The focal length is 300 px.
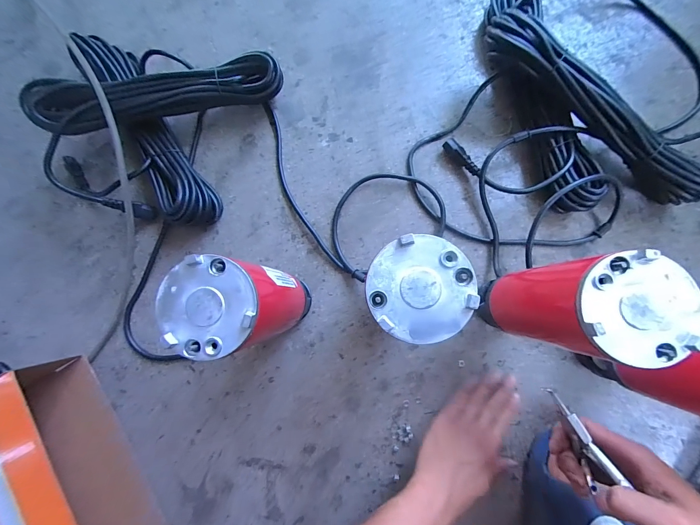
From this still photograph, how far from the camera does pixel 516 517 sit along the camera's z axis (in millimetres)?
398

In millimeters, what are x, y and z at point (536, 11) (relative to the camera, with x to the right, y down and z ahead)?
(270, -364, 440)

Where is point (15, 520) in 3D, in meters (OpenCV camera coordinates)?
(-0.375, 0.289, 0.341)

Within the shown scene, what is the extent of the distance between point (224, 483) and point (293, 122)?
54.5 cm

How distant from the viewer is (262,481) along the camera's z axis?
0.427 meters

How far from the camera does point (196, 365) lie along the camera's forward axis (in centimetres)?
45.2

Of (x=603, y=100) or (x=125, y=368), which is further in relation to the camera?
(x=125, y=368)

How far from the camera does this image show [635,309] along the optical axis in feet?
0.647

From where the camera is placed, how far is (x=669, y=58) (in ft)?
1.502

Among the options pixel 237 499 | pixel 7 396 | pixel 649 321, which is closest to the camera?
pixel 649 321

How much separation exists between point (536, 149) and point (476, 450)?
1.353 ft

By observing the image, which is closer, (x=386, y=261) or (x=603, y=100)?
(x=386, y=261)

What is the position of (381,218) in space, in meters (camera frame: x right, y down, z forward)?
(0.048, -0.067, 0.459)

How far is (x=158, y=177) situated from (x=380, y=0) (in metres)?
0.455

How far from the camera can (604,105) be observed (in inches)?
14.81

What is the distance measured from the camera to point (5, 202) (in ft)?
1.615

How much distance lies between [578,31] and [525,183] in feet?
0.870

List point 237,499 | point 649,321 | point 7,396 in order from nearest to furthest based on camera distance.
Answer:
point 649,321, point 7,396, point 237,499

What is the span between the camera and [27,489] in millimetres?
344

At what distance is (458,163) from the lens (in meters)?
0.456

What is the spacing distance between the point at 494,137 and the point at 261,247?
0.390 m

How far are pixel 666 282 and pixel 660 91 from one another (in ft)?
1.501
